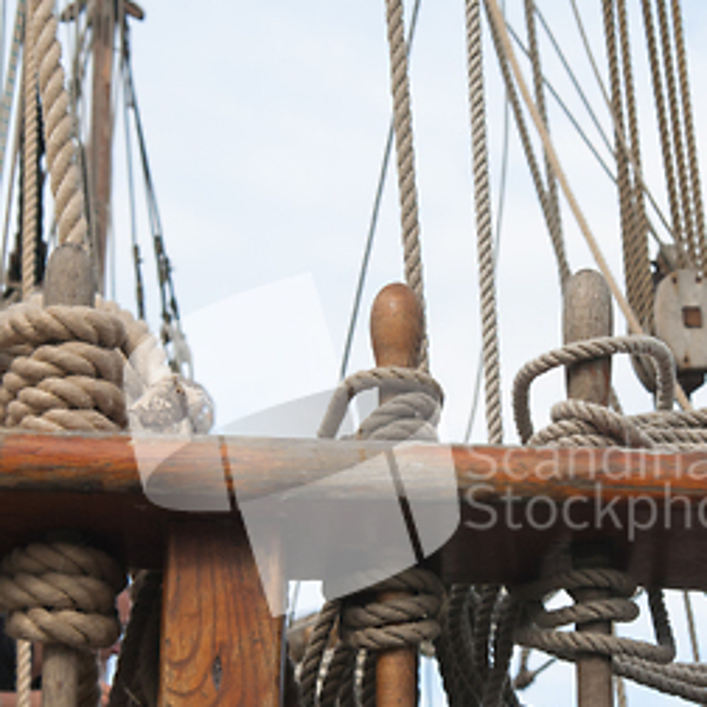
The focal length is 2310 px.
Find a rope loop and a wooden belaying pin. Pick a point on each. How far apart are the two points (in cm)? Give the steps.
Rope loop: at (587, 354), depth ≈ 190.8 cm
Wooden belaying pin: at (63, 660), depth ≈ 179.8 cm
Difference in the image plane ≈ 47.9 cm
Depth difference = 190.8 - 179.8 = 11.0 cm
Distance = √(difference in the image plane² + depth difference²) = √(47.9² + 11.0²) = 49.1 cm
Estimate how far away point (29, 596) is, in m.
1.782
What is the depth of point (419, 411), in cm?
184.2
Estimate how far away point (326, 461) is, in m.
1.756
